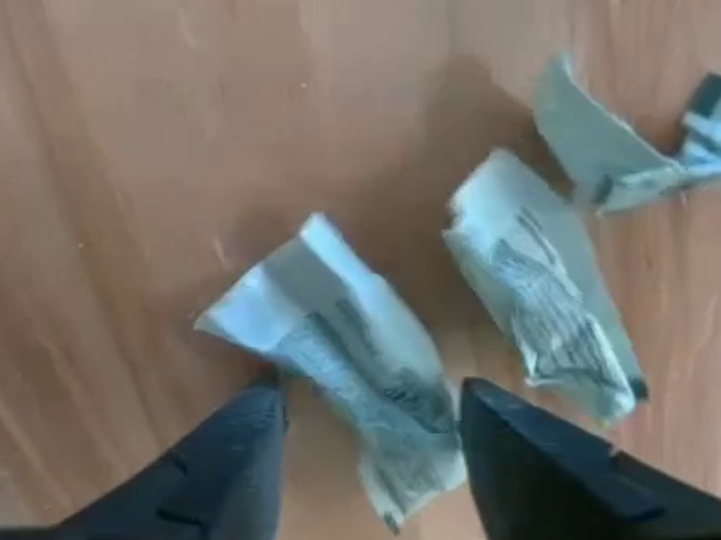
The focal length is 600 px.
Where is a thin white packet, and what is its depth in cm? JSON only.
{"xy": [315, 313], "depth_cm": 9.6}
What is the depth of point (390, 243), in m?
0.103
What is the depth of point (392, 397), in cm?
10.1
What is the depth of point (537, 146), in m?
0.099
